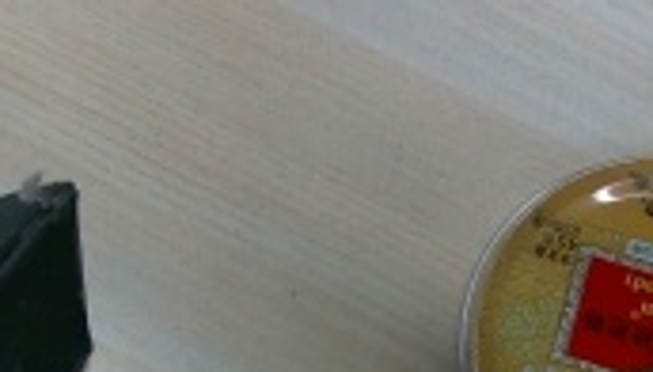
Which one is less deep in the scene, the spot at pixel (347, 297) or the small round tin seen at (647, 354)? the small round tin seen at (647, 354)
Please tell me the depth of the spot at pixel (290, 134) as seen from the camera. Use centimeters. 17.6 centimeters
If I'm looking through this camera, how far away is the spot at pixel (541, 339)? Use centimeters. 14.2 centimeters
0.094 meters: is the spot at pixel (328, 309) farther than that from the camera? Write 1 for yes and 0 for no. 1
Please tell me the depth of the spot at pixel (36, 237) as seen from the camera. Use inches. 3.3 inches
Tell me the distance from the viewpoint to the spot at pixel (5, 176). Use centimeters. 17.7 centimeters
